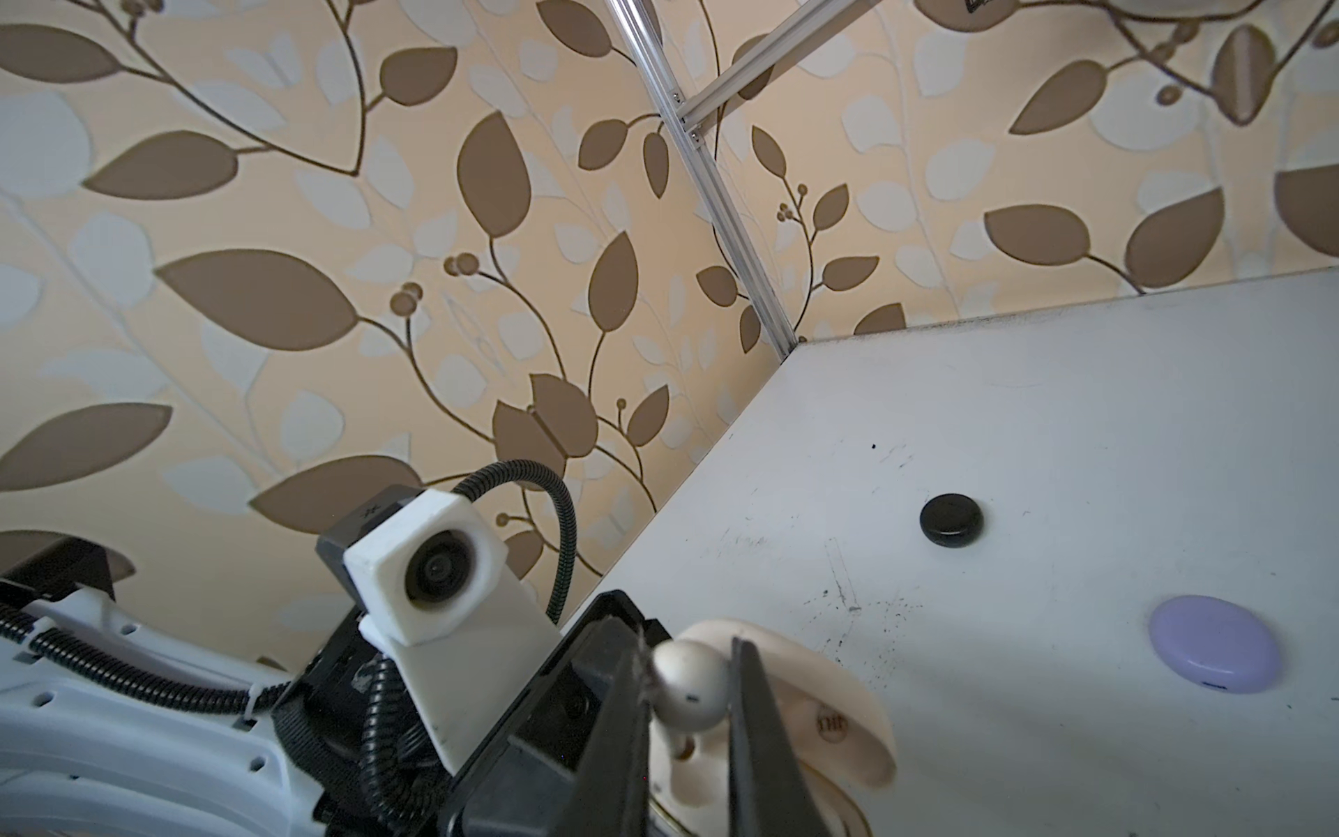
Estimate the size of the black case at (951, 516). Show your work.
Physical span ≈ 4.6 cm
Edge pixels: (951, 493), (951, 547)
Apparent span = 547 − 493 = 54 px
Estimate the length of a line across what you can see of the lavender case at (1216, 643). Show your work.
Physical span ≈ 4.8 cm
Edge pixels: (1201, 685), (1231, 603)
Apparent span = √((1231 − 1201)² + (685 − 603)²) = 87 px
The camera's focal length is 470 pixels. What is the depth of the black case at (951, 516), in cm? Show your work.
Distance = focal length × physical span ÷ apparent span = 470 × 4.6 ÷ 54 = 40.0 cm
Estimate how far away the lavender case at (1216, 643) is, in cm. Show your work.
Distance = focal length × physical span ÷ apparent span = 470 × 4.8 ÷ 87 = 25.9 cm
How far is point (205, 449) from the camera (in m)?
0.46
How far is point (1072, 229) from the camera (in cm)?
54.6
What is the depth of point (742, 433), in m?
0.74
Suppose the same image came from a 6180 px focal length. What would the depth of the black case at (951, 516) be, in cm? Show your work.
Distance = focal length × physical span ÷ apparent span = 6180 × 4.6 ÷ 54 = 526.4 cm
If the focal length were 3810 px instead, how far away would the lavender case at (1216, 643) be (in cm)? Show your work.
Distance = focal length × physical span ÷ apparent span = 3810 × 4.8 ÷ 87 = 210.2 cm
